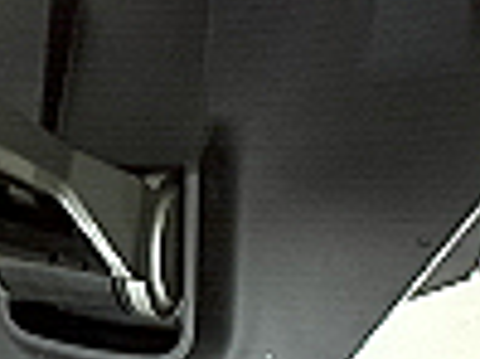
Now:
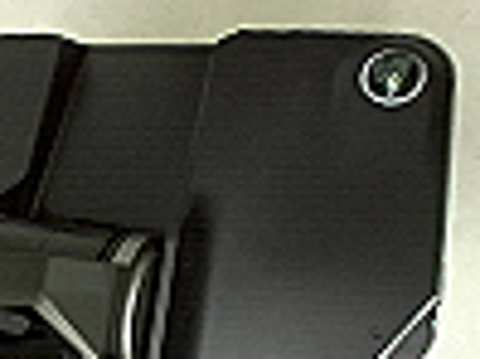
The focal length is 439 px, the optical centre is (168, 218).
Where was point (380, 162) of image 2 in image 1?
[416, 53]
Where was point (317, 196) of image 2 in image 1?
[346, 103]
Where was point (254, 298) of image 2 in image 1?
[288, 223]
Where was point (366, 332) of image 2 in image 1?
[413, 241]
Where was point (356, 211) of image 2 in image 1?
[392, 113]
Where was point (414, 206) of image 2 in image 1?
[459, 97]
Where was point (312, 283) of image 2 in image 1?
[349, 199]
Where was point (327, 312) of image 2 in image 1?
[368, 228]
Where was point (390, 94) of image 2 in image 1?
out of view
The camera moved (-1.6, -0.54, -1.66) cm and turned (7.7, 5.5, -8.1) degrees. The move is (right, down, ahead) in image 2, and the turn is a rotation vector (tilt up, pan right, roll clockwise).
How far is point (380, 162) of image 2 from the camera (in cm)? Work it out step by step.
Same point in image 1: (416, 53)
Lens distortion: small
Without the rotation = (416, 53) rotated by (-7.7, -5.5, 8.1) degrees = (371, 154)
Parallax in x = 371 - 380 = -9 px, too small to triangulate
Estimated depth ≈ 39.4 cm
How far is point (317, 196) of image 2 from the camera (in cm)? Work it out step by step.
Same point in image 1: (346, 103)
Lens distortion: small
Without the rotation = (346, 103) rotated by (-7.7, -5.5, 8.1) degrees = (305, 189)
Parallax in x = 305 - 317 = -12 px
Pixels from centre = 305 - 168 = 137 px
Depth = (focal length × move right - pixels from centre × move ahead) / parallax = (439 × (-1.6) - 137 × (-1.66)) / (-12) = (-702.4 - (-227.42)) / (-12) = -474.98 / (-12) = 39.6 cm
